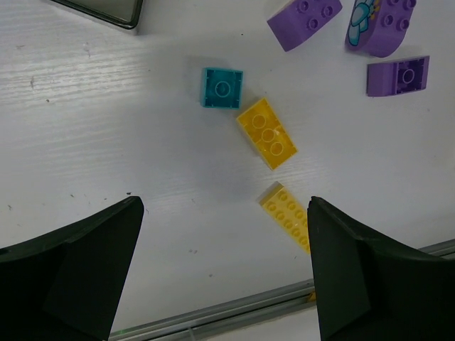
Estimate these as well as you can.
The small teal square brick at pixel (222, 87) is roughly 3.3cm across.
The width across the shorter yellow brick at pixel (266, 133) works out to 3.2cm.
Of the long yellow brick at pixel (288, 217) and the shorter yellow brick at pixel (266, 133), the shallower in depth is the shorter yellow brick.
